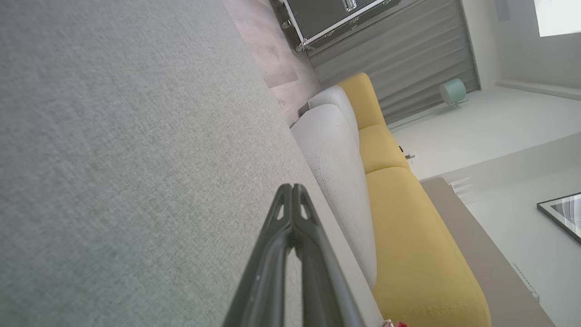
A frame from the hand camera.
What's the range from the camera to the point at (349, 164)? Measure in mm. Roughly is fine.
928
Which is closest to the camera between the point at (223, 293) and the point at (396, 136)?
point at (223, 293)
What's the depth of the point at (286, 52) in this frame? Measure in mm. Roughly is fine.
2129
